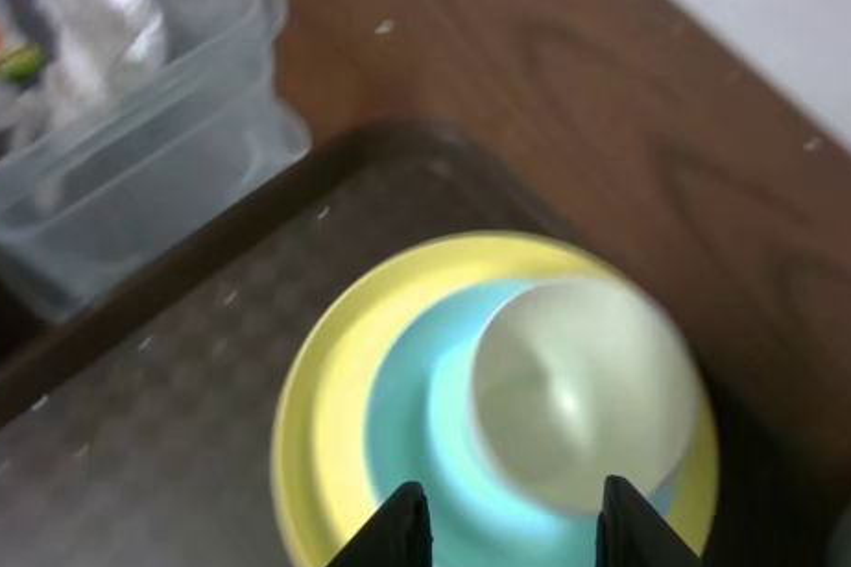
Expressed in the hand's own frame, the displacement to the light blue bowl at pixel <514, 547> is 0.2 inches to the right, 4.3 inches down and 4.0 inches forward.
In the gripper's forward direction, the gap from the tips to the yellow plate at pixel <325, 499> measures 4.6 inches.
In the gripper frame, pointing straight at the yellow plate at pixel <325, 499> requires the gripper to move down.
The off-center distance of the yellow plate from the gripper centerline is 2.8 inches to the left.
